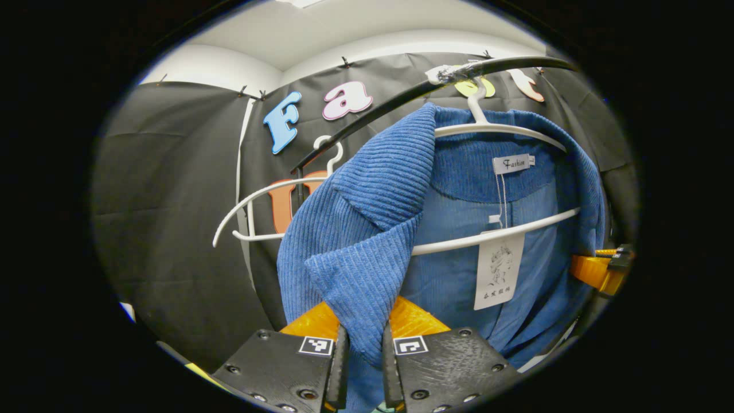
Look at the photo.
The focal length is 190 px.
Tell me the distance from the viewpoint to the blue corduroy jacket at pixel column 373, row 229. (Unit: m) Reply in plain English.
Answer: The distance between the lens and the blue corduroy jacket at pixel column 373, row 229 is 0.110m.
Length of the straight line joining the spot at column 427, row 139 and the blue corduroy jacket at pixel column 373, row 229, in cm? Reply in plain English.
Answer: As the crow flies, the spot at column 427, row 139 to the blue corduroy jacket at pixel column 373, row 229 is 7.4cm.
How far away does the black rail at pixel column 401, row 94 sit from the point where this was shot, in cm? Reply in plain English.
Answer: From the lens, the black rail at pixel column 401, row 94 is about 16.0cm away.
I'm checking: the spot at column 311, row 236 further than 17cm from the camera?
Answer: no
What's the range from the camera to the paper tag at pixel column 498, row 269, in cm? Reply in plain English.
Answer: The distance between the lens and the paper tag at pixel column 498, row 269 is 12.1cm.
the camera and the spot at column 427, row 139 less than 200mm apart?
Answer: yes
